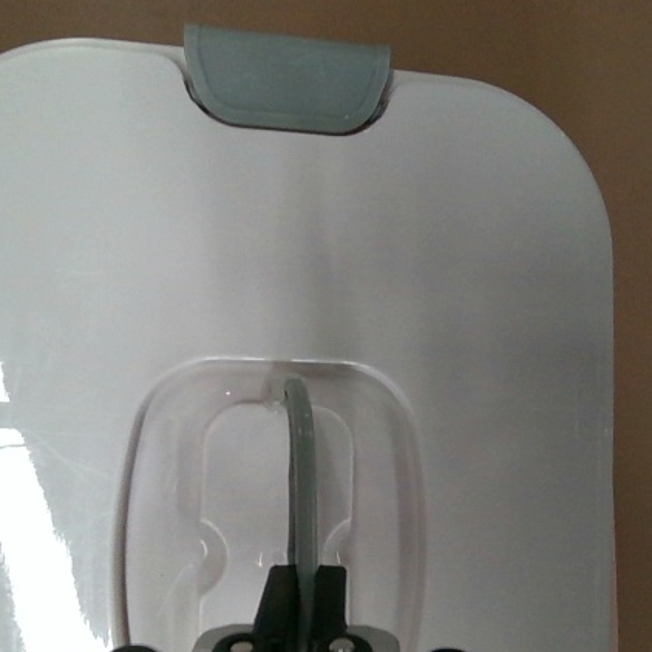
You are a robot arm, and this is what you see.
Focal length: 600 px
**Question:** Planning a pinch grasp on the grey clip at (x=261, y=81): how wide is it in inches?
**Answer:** 1.3 inches

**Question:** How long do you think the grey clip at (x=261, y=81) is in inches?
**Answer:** 2.5 inches

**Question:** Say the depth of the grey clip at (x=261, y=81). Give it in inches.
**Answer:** 7.8 inches

